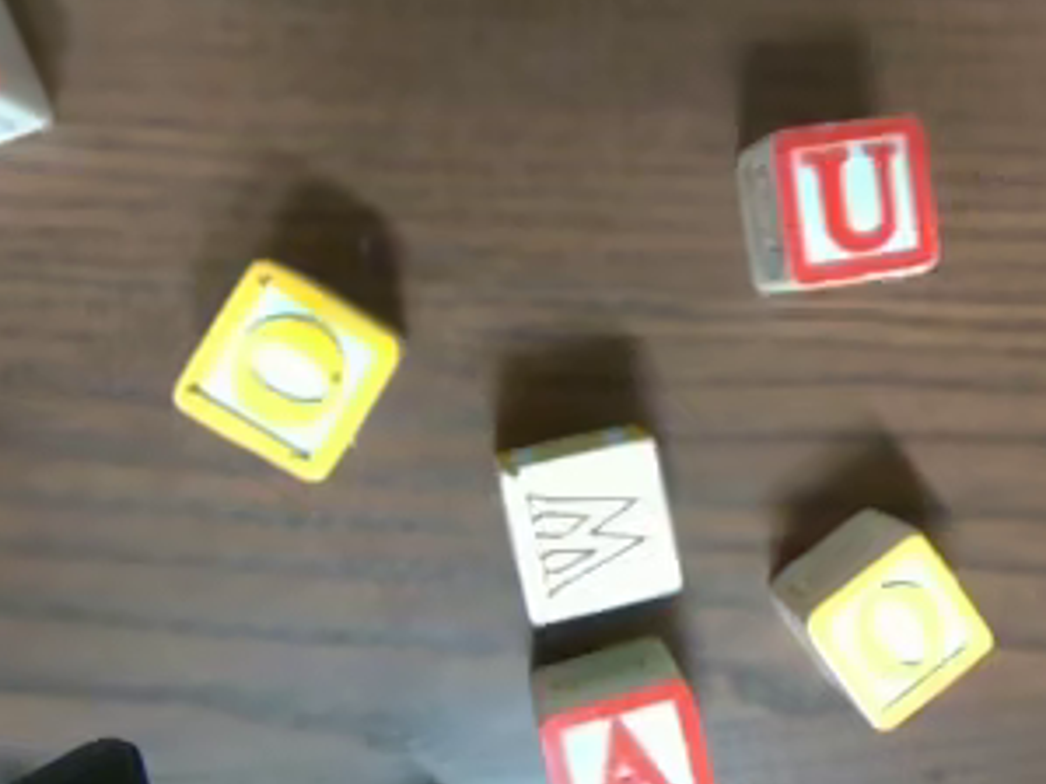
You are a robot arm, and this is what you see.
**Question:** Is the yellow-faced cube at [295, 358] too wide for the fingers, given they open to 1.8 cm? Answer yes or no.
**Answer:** yes

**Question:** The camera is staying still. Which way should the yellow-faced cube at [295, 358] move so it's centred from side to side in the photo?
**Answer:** right

